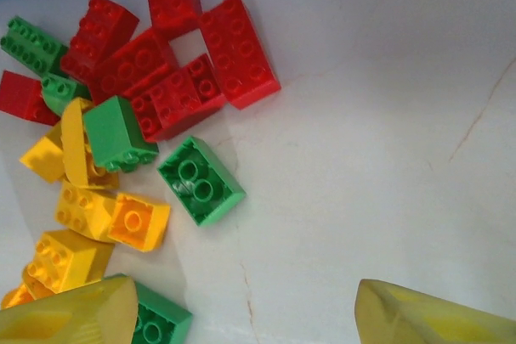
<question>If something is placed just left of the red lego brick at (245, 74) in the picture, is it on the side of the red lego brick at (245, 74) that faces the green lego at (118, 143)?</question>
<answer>Yes</answer>
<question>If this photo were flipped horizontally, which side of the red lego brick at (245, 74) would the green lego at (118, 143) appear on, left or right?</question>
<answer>Right</answer>
